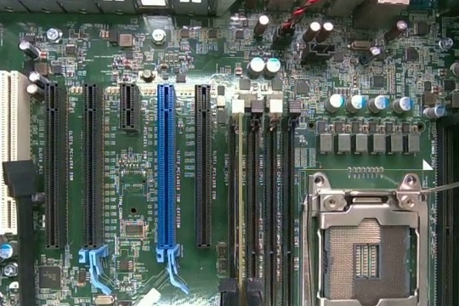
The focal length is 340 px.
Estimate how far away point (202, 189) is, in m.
0.189
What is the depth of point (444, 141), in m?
0.197
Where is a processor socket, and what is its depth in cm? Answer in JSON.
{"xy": [364, 253], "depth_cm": 19.5}
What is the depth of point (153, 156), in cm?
19.2
